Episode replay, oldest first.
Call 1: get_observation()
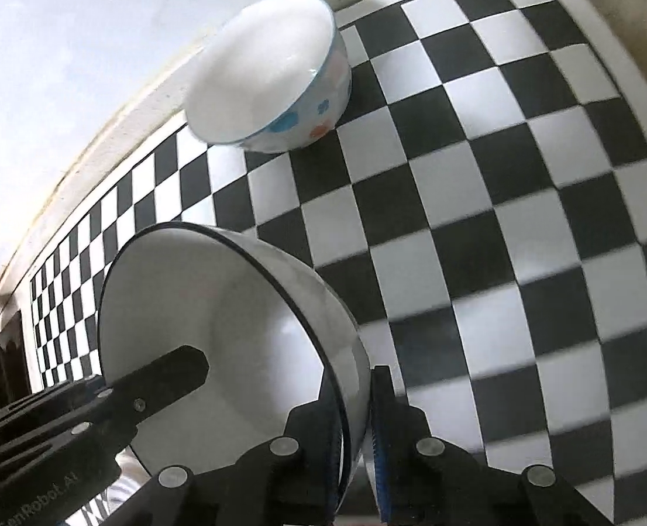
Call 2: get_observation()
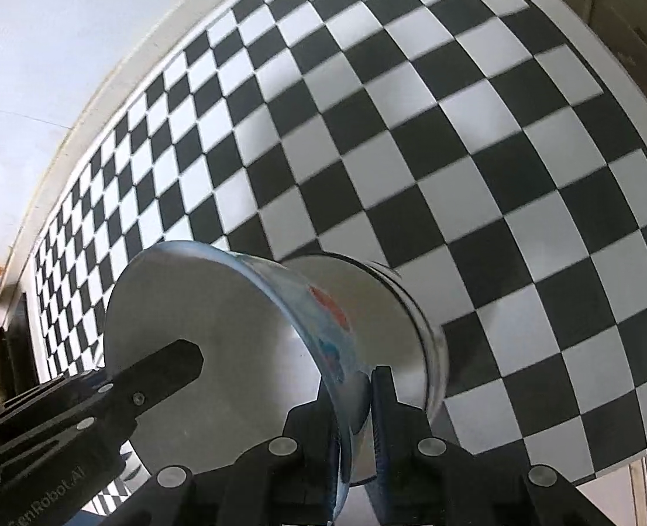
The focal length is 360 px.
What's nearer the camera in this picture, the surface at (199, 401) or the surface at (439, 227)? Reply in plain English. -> Comparing the surface at (199, 401) with the surface at (439, 227), the nearer to the camera is the surface at (199, 401).
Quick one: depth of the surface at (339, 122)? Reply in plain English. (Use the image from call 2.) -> The depth of the surface at (339, 122) is 26.2cm.
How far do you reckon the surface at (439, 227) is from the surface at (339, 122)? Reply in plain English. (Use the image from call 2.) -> From the surface at (439, 227) to the surface at (339, 122) it is 11.3cm.
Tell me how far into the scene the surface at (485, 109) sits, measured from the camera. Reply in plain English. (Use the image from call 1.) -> Along the camera's viewing axis, the surface at (485, 109) is 18.3cm out.
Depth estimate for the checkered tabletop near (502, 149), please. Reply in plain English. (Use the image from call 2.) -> The checkered tabletop near (502, 149) appears at a camera distance of 20.5cm.
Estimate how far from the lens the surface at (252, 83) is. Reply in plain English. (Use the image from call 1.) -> By my estimate, the surface at (252, 83) is 24.4cm from the camera.
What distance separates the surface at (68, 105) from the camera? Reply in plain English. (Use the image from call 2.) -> The depth of the surface at (68, 105) is 39.1cm.
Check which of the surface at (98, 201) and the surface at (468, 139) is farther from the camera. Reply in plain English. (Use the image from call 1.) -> Of the surface at (98, 201) and the surface at (468, 139), the one with the larger depth is the surface at (98, 201).
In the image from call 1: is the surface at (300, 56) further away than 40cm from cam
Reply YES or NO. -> NO
